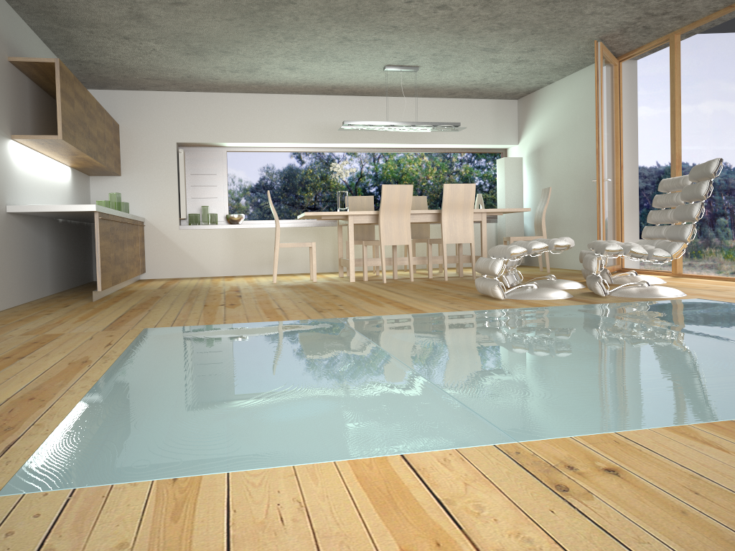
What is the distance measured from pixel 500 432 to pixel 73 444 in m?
1.04

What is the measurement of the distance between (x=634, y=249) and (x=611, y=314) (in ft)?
3.40

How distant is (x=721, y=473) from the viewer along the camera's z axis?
1269 millimetres

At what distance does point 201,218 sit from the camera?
8814 mm

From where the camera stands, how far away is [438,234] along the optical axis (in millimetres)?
9195

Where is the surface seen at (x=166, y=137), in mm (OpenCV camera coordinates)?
(-2636, -1559, 8330)

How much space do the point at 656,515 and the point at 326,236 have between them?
7853 mm

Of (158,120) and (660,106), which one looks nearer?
(158,120)

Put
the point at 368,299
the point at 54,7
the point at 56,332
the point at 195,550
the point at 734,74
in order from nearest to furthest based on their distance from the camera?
the point at 195,550
the point at 56,332
the point at 368,299
the point at 54,7
the point at 734,74

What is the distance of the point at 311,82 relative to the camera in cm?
806

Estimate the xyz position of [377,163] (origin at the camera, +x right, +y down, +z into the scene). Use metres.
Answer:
(0.15, -1.38, 9.41)

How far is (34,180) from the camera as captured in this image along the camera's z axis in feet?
18.8

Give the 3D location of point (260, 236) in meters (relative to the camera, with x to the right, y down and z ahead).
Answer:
(-1.46, -0.27, 8.63)

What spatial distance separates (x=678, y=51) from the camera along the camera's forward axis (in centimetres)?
631

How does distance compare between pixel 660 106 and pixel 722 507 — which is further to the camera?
pixel 660 106

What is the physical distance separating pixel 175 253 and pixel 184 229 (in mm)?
335

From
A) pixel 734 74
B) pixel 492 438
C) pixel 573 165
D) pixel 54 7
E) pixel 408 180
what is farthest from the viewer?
pixel 408 180

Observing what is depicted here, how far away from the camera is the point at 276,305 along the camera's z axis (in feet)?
15.3

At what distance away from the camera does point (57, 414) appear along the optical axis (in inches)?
72.1

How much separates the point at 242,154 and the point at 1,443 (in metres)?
7.68

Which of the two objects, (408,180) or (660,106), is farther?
(660,106)

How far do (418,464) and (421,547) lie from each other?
36 centimetres

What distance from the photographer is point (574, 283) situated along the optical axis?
5.45 meters
